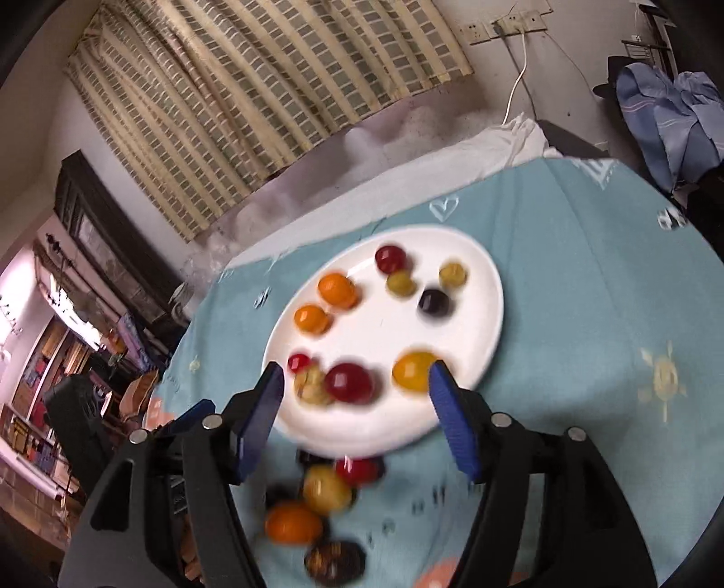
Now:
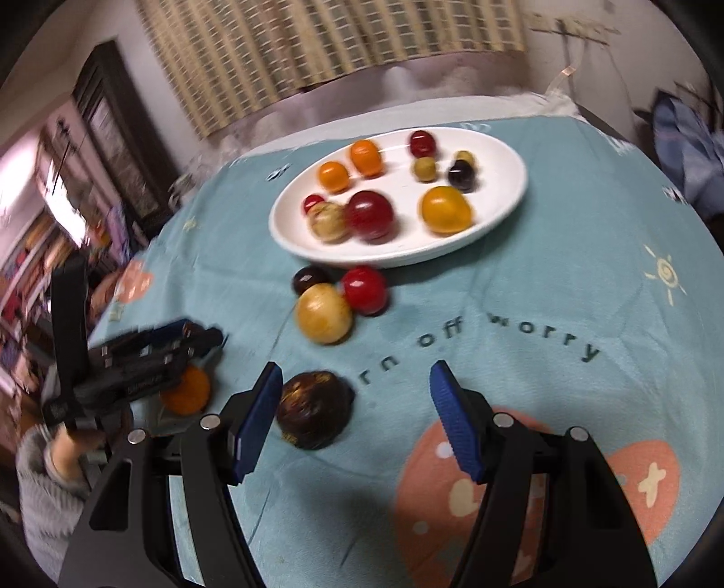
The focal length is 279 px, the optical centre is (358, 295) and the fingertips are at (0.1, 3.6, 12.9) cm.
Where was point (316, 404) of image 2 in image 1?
[334, 571]
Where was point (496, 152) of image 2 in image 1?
[467, 253]
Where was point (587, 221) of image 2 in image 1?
[576, 330]
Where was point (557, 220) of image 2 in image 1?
[542, 337]
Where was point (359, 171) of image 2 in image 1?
[335, 305]
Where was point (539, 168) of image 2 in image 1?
[518, 254]
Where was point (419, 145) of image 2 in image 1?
[387, 265]
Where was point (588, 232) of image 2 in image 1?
[577, 347]
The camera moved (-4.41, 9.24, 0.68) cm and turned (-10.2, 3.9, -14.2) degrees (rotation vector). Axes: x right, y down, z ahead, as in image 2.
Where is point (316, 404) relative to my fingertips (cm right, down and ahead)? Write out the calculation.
Match in image 1: (334, 571)
Lens distortion: too large to triangulate
Depth by eye ≈ 13.6 cm
Right of the camera ≈ -2.2 cm
Down from the camera ≈ 5.7 cm
Offset = (right, down, depth) - fingertips = (-2.2, 5.7, 13.6) - (0.1, 3.6, 12.9) = (-2.3, 2.1, 0.7) cm
If I closed now, would that point be between the fingertips? no
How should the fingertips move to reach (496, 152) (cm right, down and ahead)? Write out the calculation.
Match in image 1: (467, 253)
Lens distortion: too large to triangulate
Depth by eye ≈ 23.6 cm
Right of the camera ≈ 14.4 cm
Down from the camera ≈ -14.9 cm
Offset = (right, down, depth) - fingertips = (14.4, -14.9, 23.6) - (0.1, 3.6, 12.9) = (14.3, -18.5, 10.7) cm
If I closed now, would that point be between the fingertips? no
